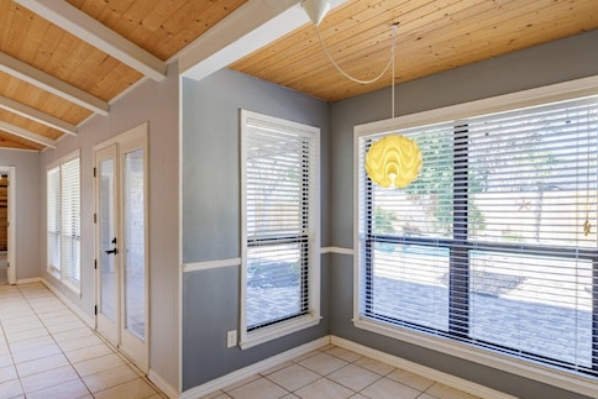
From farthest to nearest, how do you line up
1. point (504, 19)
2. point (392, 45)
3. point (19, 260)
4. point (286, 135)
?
point (19, 260)
point (286, 135)
point (392, 45)
point (504, 19)

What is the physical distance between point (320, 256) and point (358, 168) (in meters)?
0.95

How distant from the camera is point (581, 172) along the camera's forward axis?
2087 millimetres

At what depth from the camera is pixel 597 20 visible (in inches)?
77.1

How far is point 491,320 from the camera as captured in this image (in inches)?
97.2

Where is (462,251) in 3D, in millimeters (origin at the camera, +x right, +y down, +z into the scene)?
(1280, 406, 2646)

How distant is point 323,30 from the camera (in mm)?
2245

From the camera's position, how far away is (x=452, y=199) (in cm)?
271

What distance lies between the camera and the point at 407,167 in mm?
2104

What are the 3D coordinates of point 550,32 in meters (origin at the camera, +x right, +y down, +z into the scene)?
(1.56, -1.03, 2.12)

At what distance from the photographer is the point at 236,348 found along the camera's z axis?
114 inches

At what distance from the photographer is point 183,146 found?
2.64 m

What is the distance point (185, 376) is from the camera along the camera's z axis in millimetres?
2583

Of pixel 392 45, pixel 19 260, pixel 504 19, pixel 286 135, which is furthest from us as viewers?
pixel 19 260

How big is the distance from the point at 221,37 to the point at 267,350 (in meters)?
2.48

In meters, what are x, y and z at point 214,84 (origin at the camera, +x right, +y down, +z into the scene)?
(-0.64, -0.88, 2.82)

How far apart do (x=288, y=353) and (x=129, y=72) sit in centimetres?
281

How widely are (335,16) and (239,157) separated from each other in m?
1.31

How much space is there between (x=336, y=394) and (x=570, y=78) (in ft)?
8.85

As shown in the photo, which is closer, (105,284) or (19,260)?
(105,284)

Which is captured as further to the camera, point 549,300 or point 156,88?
point 156,88

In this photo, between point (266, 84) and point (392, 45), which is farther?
point (266, 84)

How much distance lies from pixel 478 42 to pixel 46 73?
11.9 feet
